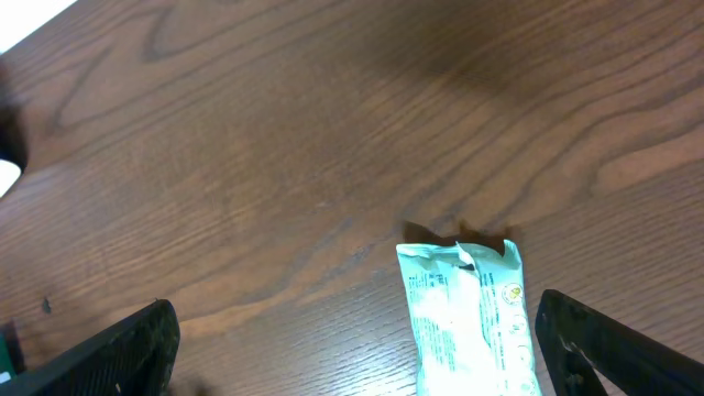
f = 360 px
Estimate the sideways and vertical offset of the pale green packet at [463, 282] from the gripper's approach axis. Right: 0.070 metres, down: 0.067 metres.
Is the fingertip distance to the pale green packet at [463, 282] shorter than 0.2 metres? Yes.
